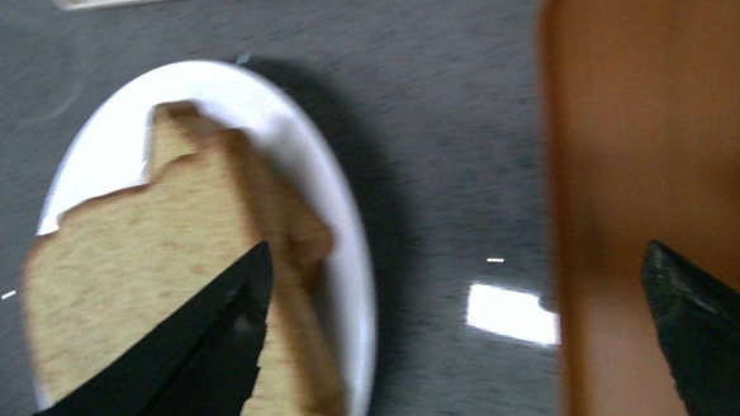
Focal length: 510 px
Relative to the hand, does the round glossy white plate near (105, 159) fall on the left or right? left
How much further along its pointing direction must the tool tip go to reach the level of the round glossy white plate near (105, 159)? 15.9 cm
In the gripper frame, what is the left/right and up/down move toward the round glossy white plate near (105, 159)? 17.5 cm left; 7.8 cm down
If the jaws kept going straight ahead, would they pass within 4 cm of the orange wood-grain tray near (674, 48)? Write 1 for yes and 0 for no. 0
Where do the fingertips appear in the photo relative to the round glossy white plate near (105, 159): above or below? below
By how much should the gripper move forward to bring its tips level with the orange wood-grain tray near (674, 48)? 7.8 cm
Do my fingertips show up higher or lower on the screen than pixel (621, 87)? lower
